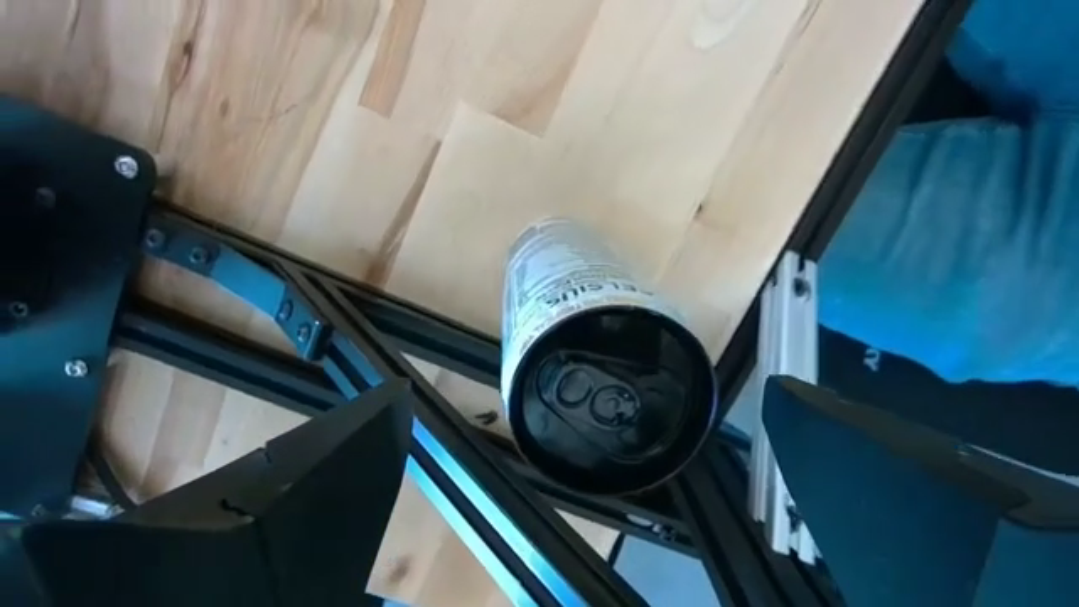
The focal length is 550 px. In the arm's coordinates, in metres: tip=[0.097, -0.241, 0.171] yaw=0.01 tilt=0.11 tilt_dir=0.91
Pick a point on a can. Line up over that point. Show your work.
Can: pixel (609, 378)
Spot straight below the gripper: (575, 350)
Error right in the image ≈ 0.009 m
Error up in the image ≈ -0.007 m
Image right, in the arm's axes = (cos(yaw), sin(yaw)) = (cos(0.01), sin(0.01)) = (1.000, 0.010)
Image up, in the arm's axes = (-sin(yaw), cos(yaw)) = (-0.010, 1.000)
Move = error right * image right + error up * image up = 0.009 * (1.000, 0.010) + (-0.007) * (-0.010, 1.000) = (0.009, -0.007) m
Target = tip + move = (0.097, -0.241) + (0.009, -0.007) = (0.106, -0.248) m
Length of the move = sqrt(0.009^2 + (-0.007)^2) = 0.011 m
Lined up already (within 0.02 m)? 0.011 < 0.02, so yes
